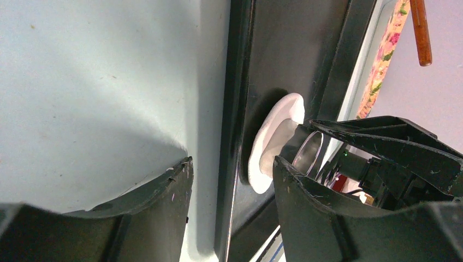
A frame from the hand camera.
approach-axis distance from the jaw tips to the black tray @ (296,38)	0.106 m.
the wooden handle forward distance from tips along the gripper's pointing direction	0.261 m.
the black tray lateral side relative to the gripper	Right.
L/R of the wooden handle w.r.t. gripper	Right.
